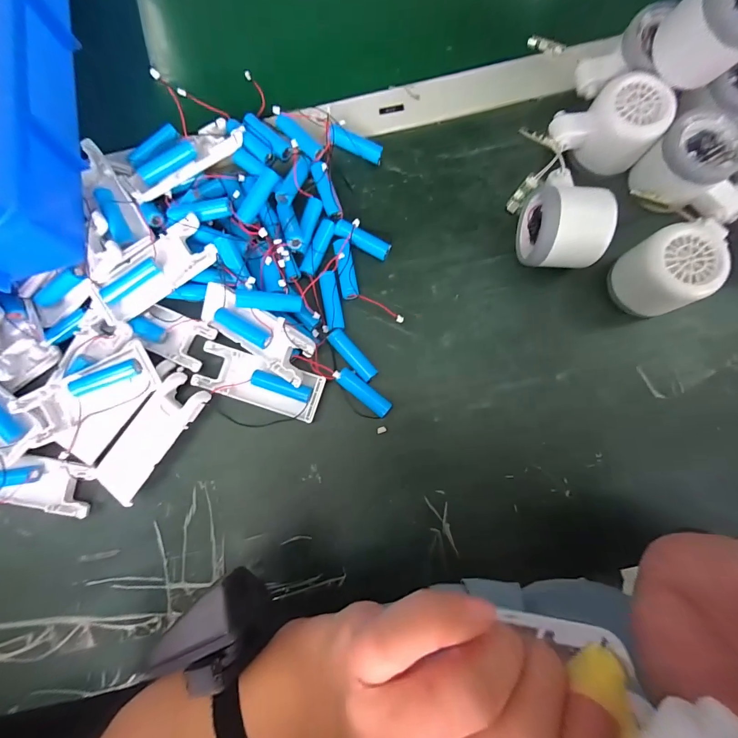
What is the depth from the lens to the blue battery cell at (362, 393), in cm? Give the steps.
Opposite edges: (337, 372), (388, 413)
Real size parallel to the image plane: about 5.4 cm
Size in pixels = sqrt((388 - 337)^2 + (413 - 372)^2) = 65 px
Focal length: about 360 px
Distance = focal length * real size / size in pixels = 360 * 5.4 / 65 = 29.9 cm
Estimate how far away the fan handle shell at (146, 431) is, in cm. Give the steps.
Opposite edges: (185, 376), (103, 487)
Real size parallel to the image plane: about 11.2 cm
Size in pixels = sqrt((185 - 103)^2 + (487 - 376)^2) = 138 px
Distance = focal length * real size / size in pixels = 360 * 11.2 / 138 = 29.2 cm
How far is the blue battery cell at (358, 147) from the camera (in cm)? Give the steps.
Opposite edges: (328, 131), (381, 157)
Real size parallel to the image plane: about 5.2 cm
Size in pixels = sqrt((381 - 328)^2 + (157 - 131)^2) = 59 px
Distance = focal length * real size / size in pixels = 360 * 5.2 / 59 = 31.7 cm
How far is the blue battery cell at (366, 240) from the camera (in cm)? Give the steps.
Opposite edges: (335, 224), (388, 254)
Real size parallel to the image plane: about 5.3 cm
Size in pixels = sqrt((388 - 335)^2 + (254 - 224)^2) = 61 px
Distance = focal length * real size / size in pixels = 360 * 5.3 / 61 = 31.3 cm
